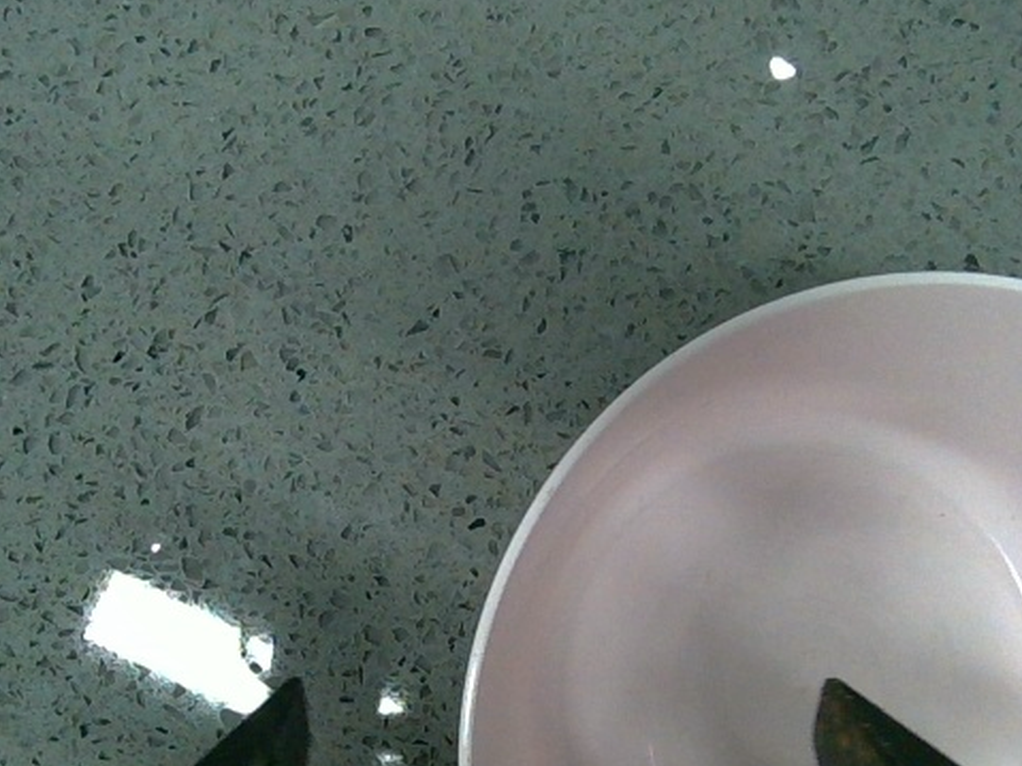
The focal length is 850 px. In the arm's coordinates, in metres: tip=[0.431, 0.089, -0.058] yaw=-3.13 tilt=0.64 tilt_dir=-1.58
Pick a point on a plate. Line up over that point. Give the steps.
Plate: at (886, 483)
Where the gripper would land: (521, 675)
Offset right in the image ≈ 0.060 m
Offset up in the image ≈ 0.032 m
Image right, in the arm's axes = (cos(yaw), sin(yaw)) = (cos(-3.13), sin(-3.13)) = (-1.000, -0.012)
Image up, in the arm's axes = (-sin(yaw), cos(yaw)) = (0.012, -1.000)
Move = offset right × image right + offset up × image up = 0.060 × (-1.000, -0.012) + 0.032 × (0.012, -1.000) = (-0.060, -0.033) m
New position = tip + move = (0.431, 0.089) + (-0.060, -0.033) = (0.371, 0.056) m
Distance to move = √((-0.060)² + (-0.033)²) = 0.068 m
Lined up before moving (within 0.02 m)? 0.068 ≥ 0.02, so no
